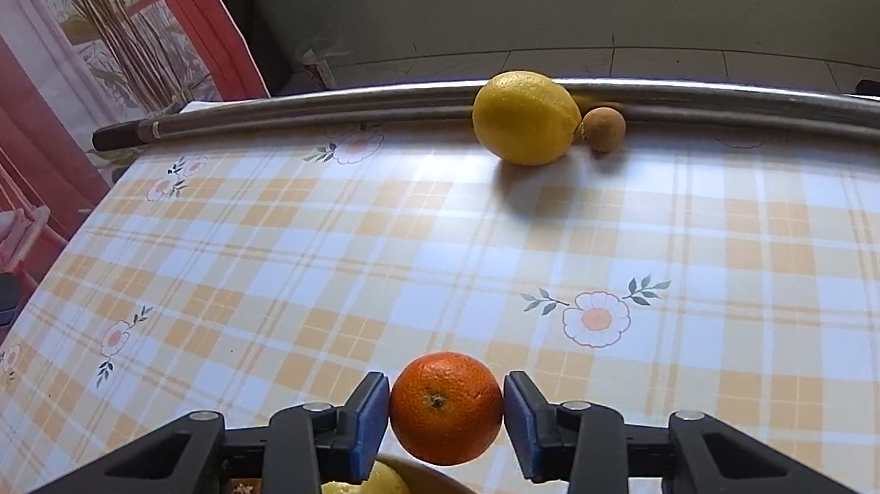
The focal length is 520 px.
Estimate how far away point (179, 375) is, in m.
0.282
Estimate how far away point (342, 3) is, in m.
1.439
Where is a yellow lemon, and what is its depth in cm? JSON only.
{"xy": [524, 116], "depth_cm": 27.7}
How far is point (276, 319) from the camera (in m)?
0.289
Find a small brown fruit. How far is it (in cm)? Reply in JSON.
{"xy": [605, 125], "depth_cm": 28.8}
